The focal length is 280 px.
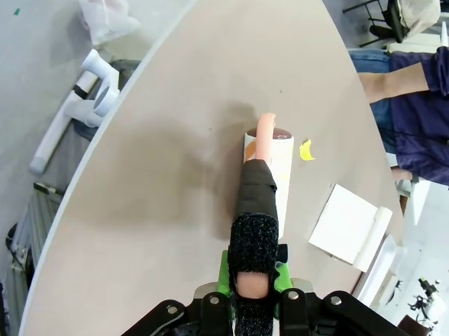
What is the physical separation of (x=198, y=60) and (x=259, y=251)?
0.17 meters

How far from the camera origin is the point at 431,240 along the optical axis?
269.5 centimetres

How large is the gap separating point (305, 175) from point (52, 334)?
1.076 feet

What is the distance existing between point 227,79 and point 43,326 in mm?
264

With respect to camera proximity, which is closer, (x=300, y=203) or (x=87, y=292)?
(x=87, y=292)

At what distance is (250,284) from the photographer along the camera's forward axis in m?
0.11

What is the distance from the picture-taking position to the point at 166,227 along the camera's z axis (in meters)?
0.23

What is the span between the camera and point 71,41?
77.5cm

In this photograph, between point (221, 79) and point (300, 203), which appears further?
point (300, 203)

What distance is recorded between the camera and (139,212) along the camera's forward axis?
20.7 centimetres

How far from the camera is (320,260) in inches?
17.02

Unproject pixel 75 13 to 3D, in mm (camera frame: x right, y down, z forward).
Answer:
(-511, -537, 756)

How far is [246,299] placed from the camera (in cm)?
11.0

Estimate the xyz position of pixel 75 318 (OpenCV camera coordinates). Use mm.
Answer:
(-116, 116, 171)

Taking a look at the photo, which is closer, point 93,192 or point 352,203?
point 93,192

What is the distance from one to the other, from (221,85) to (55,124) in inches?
29.97

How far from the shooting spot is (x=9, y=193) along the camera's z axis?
0.71 meters
